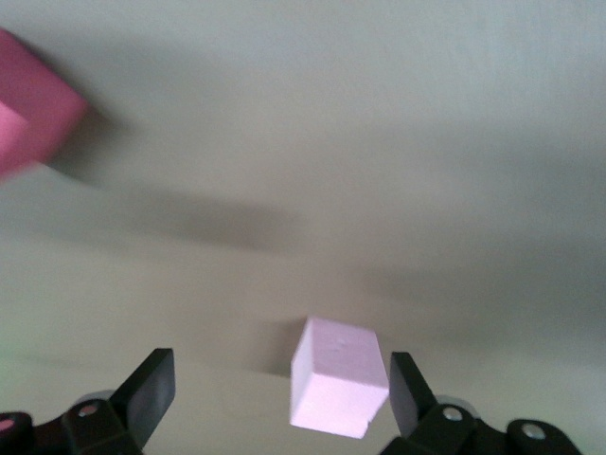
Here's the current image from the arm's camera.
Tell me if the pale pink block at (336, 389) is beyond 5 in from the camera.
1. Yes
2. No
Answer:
1.
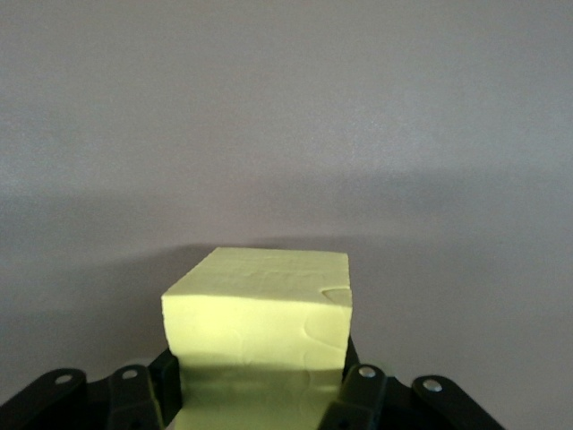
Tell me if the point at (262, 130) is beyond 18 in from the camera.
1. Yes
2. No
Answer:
2.
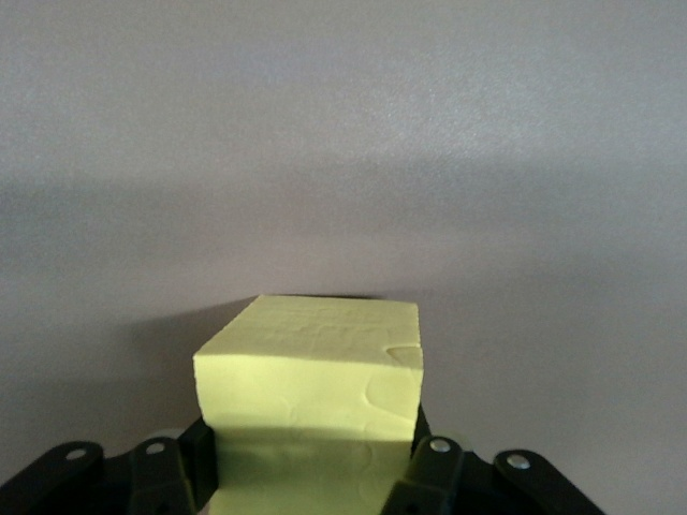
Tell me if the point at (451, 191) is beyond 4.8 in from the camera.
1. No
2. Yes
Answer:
2.
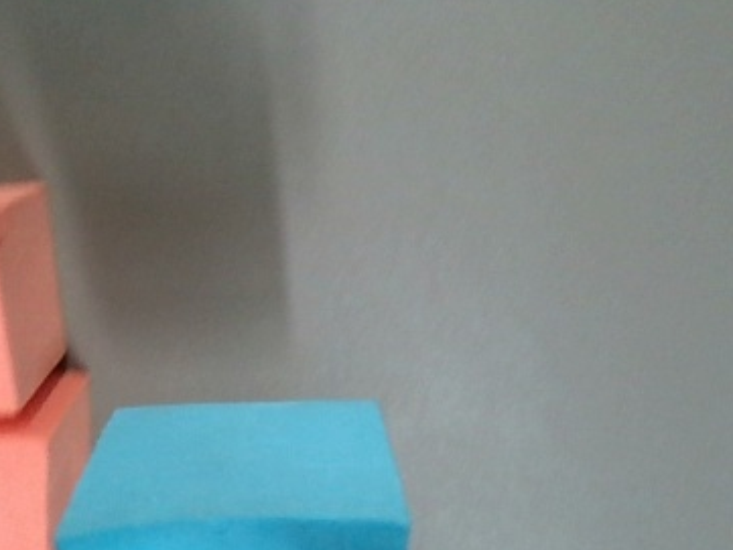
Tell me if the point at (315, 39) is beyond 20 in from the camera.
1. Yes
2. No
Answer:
2.
